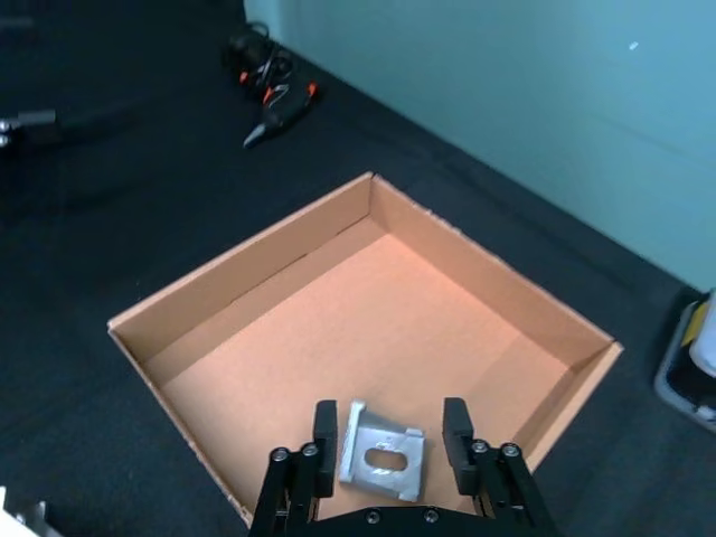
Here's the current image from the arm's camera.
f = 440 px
Identify the one closer to the camera: the spot at <170, 336> or the spot at <527, 85>.
The spot at <170, 336>
Depth reading at the spot at <295, 244>? Roughly is fine.
31 cm
Determine the distance from the spot at <527, 85> to the spot at <487, 145>. Roughly is fine.
13 cm
Quick one: the spot at <198, 435> nearer the lens than the spot at <209, 94>?
Yes
For this image, determine the depth of the spot at <260, 148>. Roughly is fine.
41 cm
distance from camera to the spot at <487, 145>? Roughly is fine.
73 cm
Roughly how far is the spot at <170, 336> from the spot at <295, 244> in the actual scene? Roughly is fine.
10 cm
